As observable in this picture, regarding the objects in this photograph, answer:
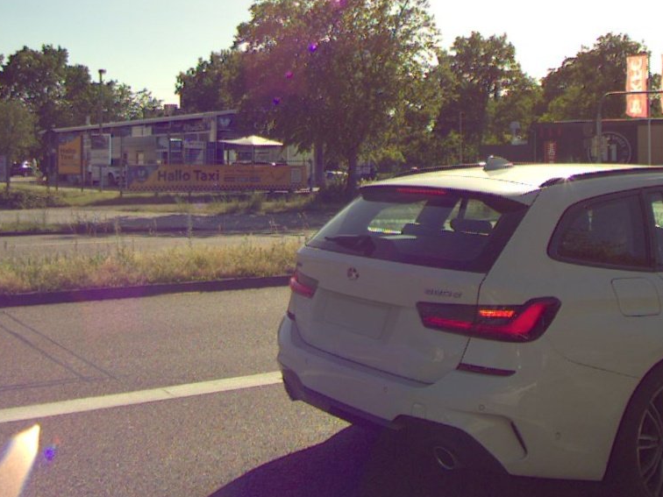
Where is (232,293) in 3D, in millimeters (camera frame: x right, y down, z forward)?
(-1040, 447, 9081)

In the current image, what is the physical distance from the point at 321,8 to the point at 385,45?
2819 millimetres

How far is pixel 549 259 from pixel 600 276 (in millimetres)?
232

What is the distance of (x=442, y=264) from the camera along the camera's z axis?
356 cm

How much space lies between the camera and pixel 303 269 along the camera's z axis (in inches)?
165

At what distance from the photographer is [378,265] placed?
373 cm

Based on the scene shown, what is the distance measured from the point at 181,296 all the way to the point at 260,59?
82.4 ft

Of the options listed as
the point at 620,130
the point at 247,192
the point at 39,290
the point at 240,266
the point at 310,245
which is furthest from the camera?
the point at 620,130

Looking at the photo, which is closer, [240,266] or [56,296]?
[56,296]

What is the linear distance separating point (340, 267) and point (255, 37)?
31046 mm

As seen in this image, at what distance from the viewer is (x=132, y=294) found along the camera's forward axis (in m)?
8.82

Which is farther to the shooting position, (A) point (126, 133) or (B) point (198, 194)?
(A) point (126, 133)

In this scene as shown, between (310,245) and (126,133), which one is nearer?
(310,245)

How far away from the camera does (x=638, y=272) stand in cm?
389

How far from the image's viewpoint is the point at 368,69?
31457 mm

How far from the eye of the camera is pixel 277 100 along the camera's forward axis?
30337 millimetres

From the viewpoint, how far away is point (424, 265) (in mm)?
3622

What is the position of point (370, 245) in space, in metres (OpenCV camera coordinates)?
(0.16, -0.02, 3.87)

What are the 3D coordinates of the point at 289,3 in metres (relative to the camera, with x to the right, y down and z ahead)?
(-1.60, -9.22, 33.07)

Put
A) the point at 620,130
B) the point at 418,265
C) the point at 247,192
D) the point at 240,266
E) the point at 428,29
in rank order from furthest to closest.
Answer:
1. the point at 620,130
2. the point at 428,29
3. the point at 247,192
4. the point at 240,266
5. the point at 418,265

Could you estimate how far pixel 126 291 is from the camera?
8898mm

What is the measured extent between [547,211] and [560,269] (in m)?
0.25

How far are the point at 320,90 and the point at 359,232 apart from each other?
26.3m
